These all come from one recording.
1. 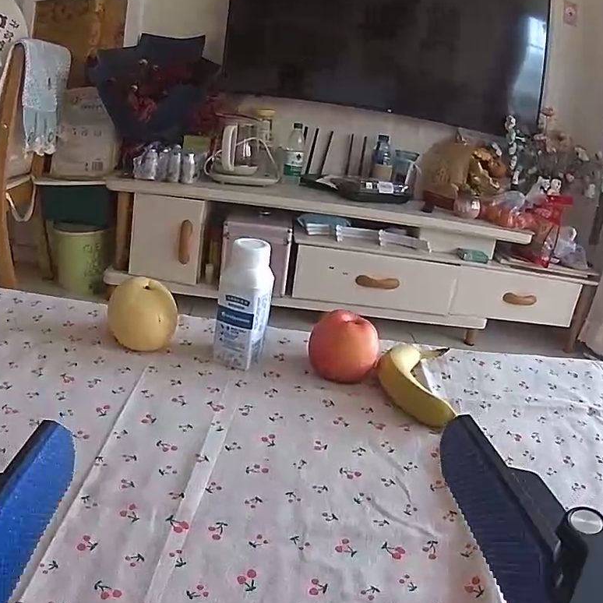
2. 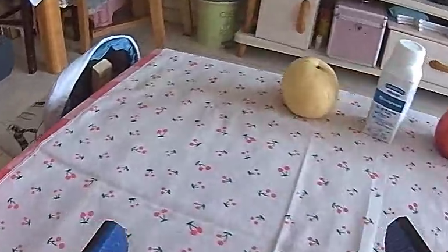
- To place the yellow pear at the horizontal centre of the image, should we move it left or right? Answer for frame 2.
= left
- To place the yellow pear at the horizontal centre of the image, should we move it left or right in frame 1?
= right
